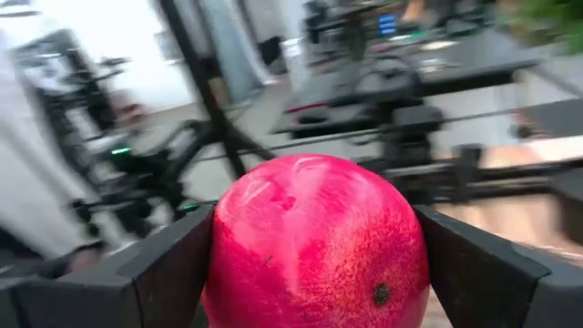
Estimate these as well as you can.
Input: Where along the depth axis is point (331, 107), counting from the camera in metres? Answer in JSON.
Output: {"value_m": 1.057}
Input: How far does the camera sit from point (428, 232) in metres? Answer in JSON.
Output: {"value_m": 0.094}
Input: Tell me the distance from the viewpoint to point (246, 31). I need it in metres. Answer in JSON.
Output: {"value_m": 4.661}
Input: Using depth, how far is point (428, 232) from point (287, 116) in metres? Answer in JSON.
Output: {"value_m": 1.078}
Input: i need the depth for point (295, 220)
I need it in metres. Answer in JSON.
Output: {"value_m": 0.082}
